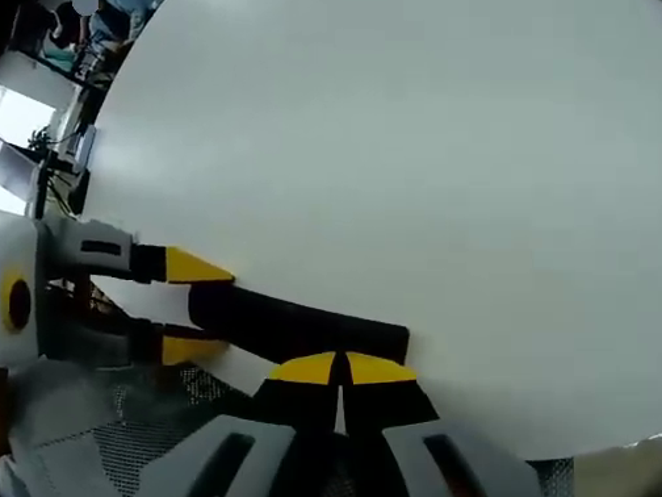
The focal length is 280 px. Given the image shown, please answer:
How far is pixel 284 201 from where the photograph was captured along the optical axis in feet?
0.556

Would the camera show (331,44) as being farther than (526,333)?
Yes

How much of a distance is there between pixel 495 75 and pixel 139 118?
431mm

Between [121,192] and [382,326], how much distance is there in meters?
0.365

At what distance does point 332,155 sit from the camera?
0.520ft

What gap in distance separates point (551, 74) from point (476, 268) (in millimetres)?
132

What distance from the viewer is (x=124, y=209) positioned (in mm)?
279

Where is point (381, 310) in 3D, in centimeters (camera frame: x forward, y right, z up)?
(13.8, 2.5, -3.2)

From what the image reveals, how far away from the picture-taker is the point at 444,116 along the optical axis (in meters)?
0.132

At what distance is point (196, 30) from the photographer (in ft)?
0.922

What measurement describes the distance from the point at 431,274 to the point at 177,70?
0.386 m

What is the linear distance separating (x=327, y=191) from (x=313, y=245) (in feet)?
0.105

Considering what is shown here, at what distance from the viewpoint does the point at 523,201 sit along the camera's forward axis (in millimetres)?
112

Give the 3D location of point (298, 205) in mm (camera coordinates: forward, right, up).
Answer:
(165, -19, 26)

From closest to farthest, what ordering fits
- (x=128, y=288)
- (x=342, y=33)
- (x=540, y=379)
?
(x=540, y=379) < (x=342, y=33) < (x=128, y=288)

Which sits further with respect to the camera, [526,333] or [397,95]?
[397,95]

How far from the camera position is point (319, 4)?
0.182m

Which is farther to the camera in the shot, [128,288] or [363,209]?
[128,288]

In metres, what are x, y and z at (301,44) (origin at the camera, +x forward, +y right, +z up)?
(0.183, -0.026, 0.167)

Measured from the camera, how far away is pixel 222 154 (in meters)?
0.201

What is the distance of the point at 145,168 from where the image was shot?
26.3 cm

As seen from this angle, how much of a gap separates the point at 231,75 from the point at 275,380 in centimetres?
25.6

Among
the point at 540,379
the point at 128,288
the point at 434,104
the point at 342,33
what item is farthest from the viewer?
the point at 128,288
